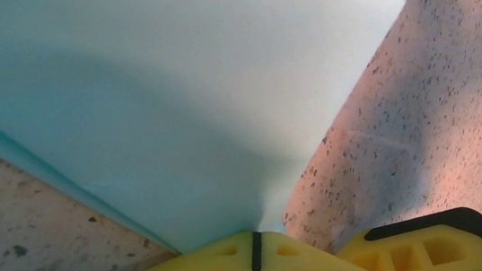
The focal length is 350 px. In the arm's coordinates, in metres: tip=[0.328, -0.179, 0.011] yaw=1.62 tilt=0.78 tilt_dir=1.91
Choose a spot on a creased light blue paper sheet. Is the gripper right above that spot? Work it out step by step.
Creased light blue paper sheet: pixel (165, 57)
Going straight down, the gripper lands at: (248, 243)
Gap right in the image: about -0.021 m
Gap up in the image: about 0.051 m
Image right, in the arm's axes = (cos(yaw), sin(yaw)) = (cos(1.62), sin(1.62)) = (-0.049, 0.999)
Image up, in the arm's axes = (-sin(yaw), cos(yaw)) = (-0.999, -0.049)
Move = gap right * image right + gap up * image up = -0.021 * (-0.049, 0.999) + 0.051 * (-0.999, -0.049) = (-0.050, -0.023) m
New position = tip + move = (0.328, -0.179) + (-0.050, -0.023) = (0.278, -0.202) m
Distance to move = sqrt((-0.050)^2 + (-0.023)^2) = 0.055 m
Lined up (within 0.02 m)? 0.055 >= 0.02, so no
